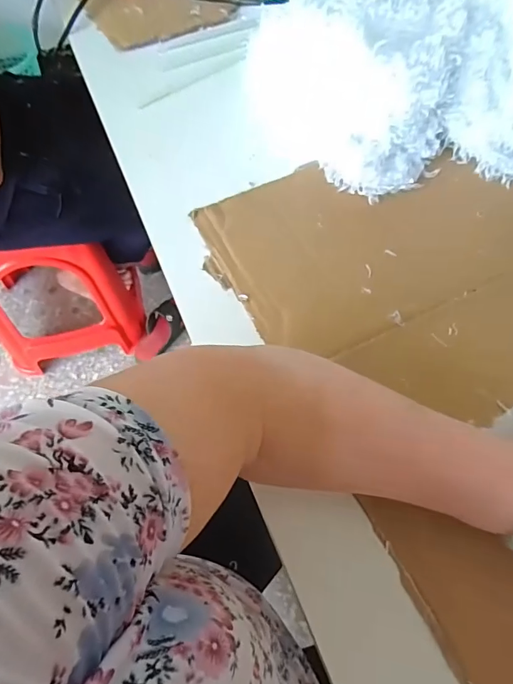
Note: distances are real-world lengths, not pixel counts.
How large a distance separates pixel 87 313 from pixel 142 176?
1.020 m

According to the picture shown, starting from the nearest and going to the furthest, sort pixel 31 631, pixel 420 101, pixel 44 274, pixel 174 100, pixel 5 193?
pixel 31 631 < pixel 420 101 < pixel 174 100 < pixel 5 193 < pixel 44 274

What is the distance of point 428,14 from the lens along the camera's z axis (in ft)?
1.362

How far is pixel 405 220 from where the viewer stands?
41.8cm

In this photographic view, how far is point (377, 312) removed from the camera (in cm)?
36.5

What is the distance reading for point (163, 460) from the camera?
0.163 m

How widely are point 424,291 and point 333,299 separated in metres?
0.081

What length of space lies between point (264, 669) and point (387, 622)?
150 mm

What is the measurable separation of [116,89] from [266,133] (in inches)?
7.67

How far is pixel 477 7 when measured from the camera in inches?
17.40

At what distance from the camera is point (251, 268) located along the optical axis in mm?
386

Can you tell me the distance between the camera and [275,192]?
43.4cm

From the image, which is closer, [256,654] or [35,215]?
[256,654]

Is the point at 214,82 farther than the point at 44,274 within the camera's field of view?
No

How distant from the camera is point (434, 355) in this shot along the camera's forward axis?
0.351 meters

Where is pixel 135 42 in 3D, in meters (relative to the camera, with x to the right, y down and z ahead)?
(-0.151, -0.369, 0.555)

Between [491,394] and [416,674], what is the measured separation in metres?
0.199

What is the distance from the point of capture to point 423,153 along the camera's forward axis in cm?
44.2

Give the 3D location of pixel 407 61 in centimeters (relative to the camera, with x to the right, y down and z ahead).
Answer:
(13.1, -24.4, 39.9)

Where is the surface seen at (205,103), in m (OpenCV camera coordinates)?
(-0.058, -0.268, 0.505)

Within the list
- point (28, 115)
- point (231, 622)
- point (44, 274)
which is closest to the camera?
point (231, 622)

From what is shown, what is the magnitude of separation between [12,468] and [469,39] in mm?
510
